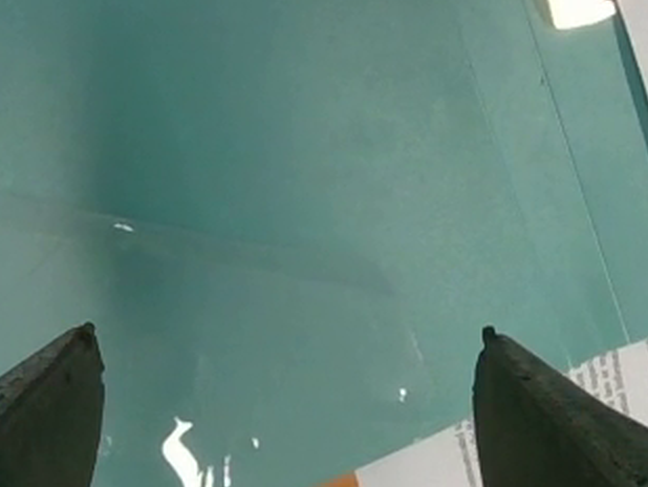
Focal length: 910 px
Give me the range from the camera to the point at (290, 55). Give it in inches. ~10.2 in
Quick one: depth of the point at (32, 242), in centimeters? ~25.8 cm
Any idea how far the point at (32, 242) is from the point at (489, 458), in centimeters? ~16.6 cm
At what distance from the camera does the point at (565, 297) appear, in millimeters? ~290 mm
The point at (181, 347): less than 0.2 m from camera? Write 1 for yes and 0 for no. 0
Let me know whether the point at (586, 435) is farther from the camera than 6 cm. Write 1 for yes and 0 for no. 1
